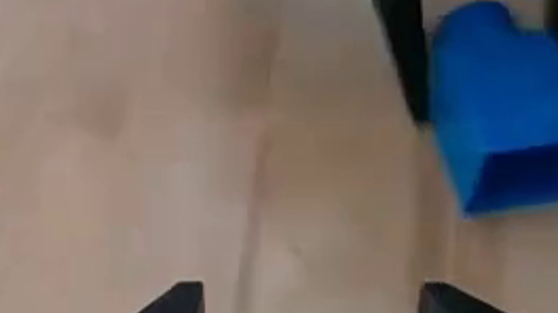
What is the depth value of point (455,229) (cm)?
19.8 cm
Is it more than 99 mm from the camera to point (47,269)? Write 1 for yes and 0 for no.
1
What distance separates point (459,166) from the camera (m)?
0.194 m
